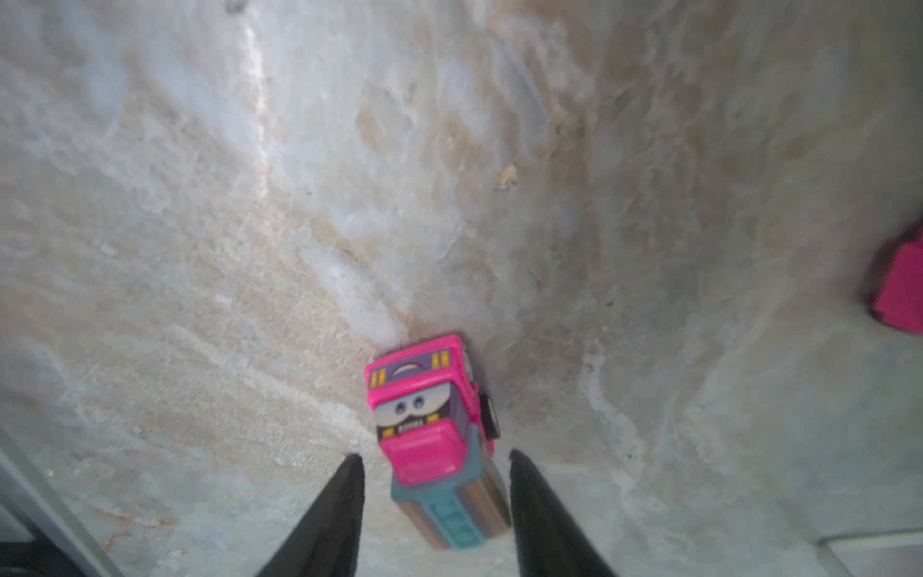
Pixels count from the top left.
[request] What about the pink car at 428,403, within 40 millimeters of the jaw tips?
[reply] yes
